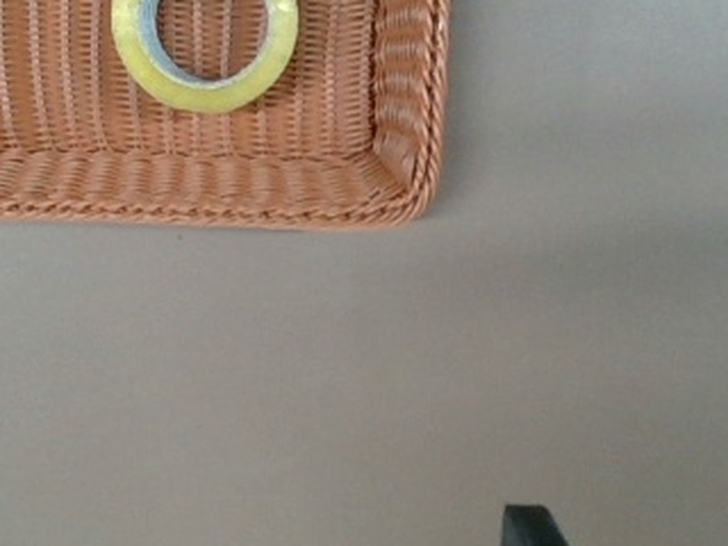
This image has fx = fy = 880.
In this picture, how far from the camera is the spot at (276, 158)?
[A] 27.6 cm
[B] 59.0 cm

[B]

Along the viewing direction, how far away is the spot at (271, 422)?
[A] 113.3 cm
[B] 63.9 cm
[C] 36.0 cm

[B]

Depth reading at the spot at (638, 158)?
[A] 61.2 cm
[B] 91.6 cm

[A]

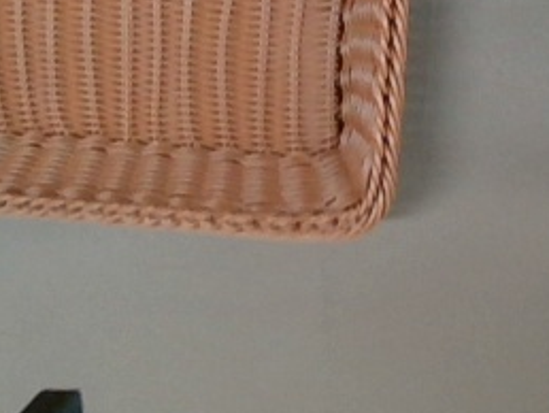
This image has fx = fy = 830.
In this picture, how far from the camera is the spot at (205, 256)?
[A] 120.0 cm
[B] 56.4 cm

[B]

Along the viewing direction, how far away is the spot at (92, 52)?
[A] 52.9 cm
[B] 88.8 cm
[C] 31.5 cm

[A]

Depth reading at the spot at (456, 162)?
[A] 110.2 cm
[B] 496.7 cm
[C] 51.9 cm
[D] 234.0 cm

[C]

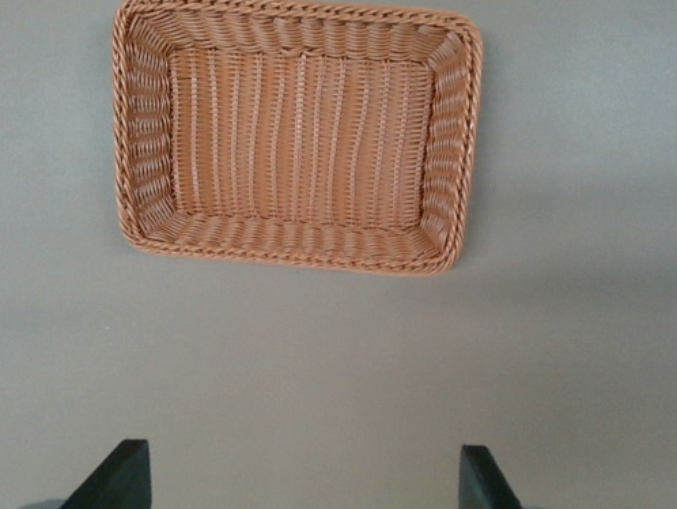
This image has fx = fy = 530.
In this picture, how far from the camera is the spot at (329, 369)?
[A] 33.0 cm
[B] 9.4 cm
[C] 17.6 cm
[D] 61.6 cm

[D]

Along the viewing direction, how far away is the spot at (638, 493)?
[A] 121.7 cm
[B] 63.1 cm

[B]

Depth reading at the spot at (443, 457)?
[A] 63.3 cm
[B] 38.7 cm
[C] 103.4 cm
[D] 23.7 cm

[A]

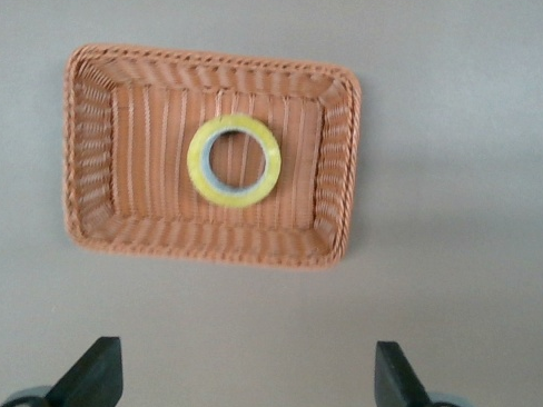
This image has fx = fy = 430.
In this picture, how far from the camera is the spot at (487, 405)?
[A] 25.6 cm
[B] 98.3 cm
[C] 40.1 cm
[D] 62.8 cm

[D]

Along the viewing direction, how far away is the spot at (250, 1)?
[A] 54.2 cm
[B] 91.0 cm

[A]

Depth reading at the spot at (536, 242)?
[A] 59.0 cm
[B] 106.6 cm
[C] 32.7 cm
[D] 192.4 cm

[A]

